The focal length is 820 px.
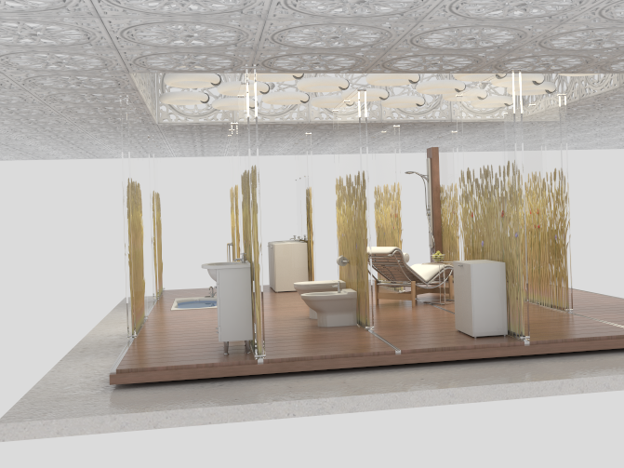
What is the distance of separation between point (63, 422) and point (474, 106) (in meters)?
5.18

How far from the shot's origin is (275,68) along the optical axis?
8564 millimetres

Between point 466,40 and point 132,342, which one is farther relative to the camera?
point 132,342

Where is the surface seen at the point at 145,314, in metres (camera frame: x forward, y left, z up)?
(10.45, 2.05, -0.99)

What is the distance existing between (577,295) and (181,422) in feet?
22.8

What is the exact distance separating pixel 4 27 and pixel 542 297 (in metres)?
6.90

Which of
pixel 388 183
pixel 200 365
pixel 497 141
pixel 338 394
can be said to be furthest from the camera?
pixel 388 183

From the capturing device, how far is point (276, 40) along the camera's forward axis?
719 cm

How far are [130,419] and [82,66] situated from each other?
3.75 meters

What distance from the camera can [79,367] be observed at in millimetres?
8408

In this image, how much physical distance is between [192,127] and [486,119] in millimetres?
6845

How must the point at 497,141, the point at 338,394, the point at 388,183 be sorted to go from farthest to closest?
the point at 388,183
the point at 497,141
the point at 338,394

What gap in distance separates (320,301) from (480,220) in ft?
6.55

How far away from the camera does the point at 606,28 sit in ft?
22.7

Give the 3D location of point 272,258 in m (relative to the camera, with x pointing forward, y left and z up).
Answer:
(13.96, 0.65, -0.40)

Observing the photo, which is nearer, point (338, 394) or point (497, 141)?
point (338, 394)

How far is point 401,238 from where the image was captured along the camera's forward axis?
1276cm

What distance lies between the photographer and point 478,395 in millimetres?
6626

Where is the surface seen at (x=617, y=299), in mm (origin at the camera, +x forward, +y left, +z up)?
(10762, -4069, -873)

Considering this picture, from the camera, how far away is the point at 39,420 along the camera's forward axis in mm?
6231

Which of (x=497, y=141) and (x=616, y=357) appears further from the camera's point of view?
(x=497, y=141)

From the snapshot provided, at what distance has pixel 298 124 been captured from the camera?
1390cm

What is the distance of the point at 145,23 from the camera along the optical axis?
649 cm
